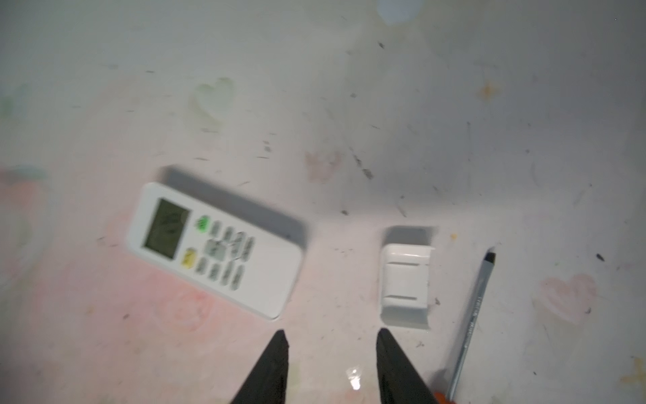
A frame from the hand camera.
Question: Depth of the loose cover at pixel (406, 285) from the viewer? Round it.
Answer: 0.17 metres

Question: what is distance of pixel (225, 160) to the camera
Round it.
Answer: 0.18 metres

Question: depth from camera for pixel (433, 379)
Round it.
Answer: 0.17 metres

